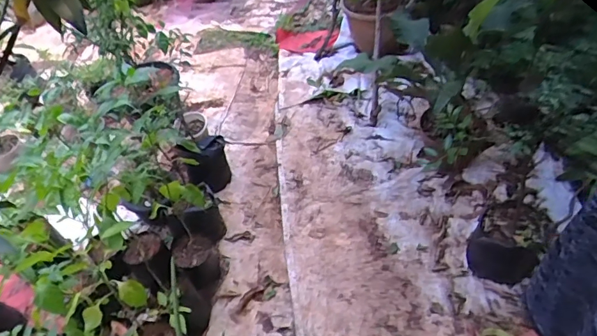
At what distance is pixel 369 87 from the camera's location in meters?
2.541

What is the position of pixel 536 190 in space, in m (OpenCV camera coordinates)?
(0.975, 0.090, 1.872)

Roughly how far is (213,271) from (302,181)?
1.946 feet

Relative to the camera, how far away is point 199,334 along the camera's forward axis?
162.7cm

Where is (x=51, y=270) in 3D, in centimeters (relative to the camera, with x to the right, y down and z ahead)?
(-75.4, 31.3, 139.5)

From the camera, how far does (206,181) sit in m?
1.953

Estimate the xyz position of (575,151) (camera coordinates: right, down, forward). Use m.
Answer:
(1.095, -0.067, 1.806)

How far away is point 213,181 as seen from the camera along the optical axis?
199.4 centimetres

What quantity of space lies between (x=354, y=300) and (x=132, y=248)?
0.866 metres

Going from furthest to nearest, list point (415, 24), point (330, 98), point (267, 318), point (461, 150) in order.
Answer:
point (330, 98) → point (415, 24) → point (267, 318) → point (461, 150)

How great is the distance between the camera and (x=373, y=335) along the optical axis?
1591 mm

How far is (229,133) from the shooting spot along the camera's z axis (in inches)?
97.65

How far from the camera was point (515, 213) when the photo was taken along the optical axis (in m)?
1.618

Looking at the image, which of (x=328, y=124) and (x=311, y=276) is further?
(x=328, y=124)

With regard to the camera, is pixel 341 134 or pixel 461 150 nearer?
pixel 461 150

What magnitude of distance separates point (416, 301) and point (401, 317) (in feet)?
0.270

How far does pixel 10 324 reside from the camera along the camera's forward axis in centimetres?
172.5

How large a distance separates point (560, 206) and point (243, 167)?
1.375 meters

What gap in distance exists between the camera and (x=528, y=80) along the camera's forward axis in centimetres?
210.6

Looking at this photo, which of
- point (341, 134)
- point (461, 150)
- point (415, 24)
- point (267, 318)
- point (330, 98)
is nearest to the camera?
point (461, 150)

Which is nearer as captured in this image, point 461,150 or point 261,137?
point 461,150

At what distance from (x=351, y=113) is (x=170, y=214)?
1.125 metres

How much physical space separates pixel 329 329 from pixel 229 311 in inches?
14.96
